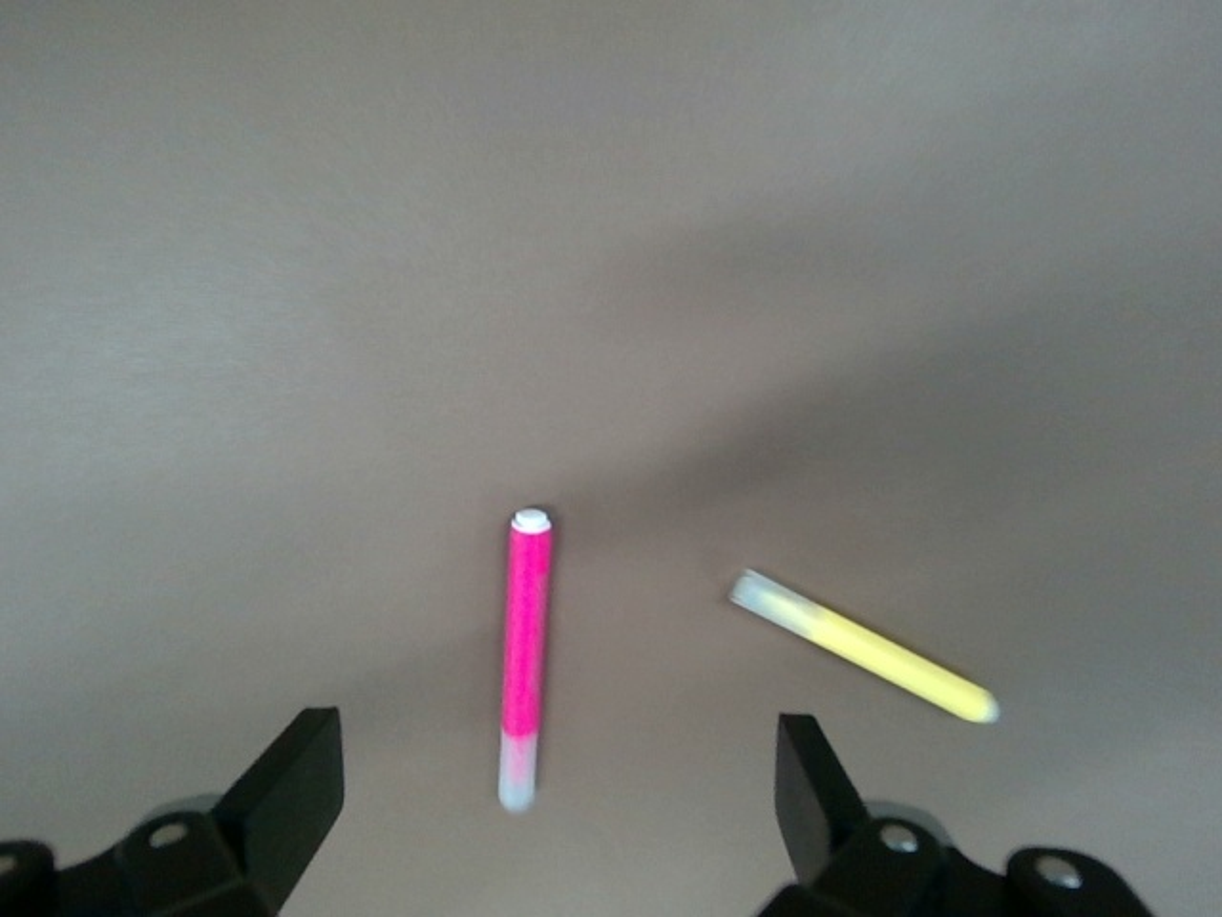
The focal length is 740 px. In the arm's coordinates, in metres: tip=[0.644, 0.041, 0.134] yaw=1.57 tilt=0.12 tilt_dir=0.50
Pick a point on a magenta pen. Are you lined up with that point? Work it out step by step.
Magenta pen: pixel (531, 526)
Spot straight below the gripper: (564, 535)
Offset right in the image ≈ -0.012 m
Offset up in the image ≈ 0.006 m
Image right, in the arm's axes = (cos(yaw), sin(yaw)) = (cos(1.57), sin(1.57)) = (0.001, 1.000)
Image up, in the arm's axes = (-sin(yaw), cos(yaw)) = (-1.000, 0.001)
Move = offset right · image right + offset up · image up = -0.012 · (0.001, 1.000) + 0.006 · (-1.000, 0.001) = (-0.006, -0.012) m
Goal = tip + move = (0.644, 0.041) + (-0.006, -0.012) = (0.638, 0.029) m
Distance to move = √((-0.006)² + (-0.012)²) = 0.013 m
Lined up (within 0.02 m)? 0.013 < 0.02, so yes
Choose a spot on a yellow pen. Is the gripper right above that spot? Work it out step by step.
Yellow pen: pixel (808, 619)
Spot straight below the gripper: (564, 535)
Offset right in the image ≈ 0.101 m
Offset up in the image ≈ -0.040 m
Image right, in the arm's axes = (cos(yaw), sin(yaw)) = (cos(1.57), sin(1.57)) = (0.001, 1.000)
Image up, in the arm's axes = (-sin(yaw), cos(yaw)) = (-1.000, 0.001)
Move = offset right · image right + offset up · image up = 0.101 · (0.001, 1.000) + (-0.040) · (-1.000, 0.001) = (0.040, 0.101) m
Goal = tip + move = (0.644, 0.041) + (0.040, 0.101) = (0.684, 0.142) m
Distance to move = √(0.040² + 0.101²) = 0.109 m
Lined up (within 0.02 m)? 0.109 ≥ 0.02, so no
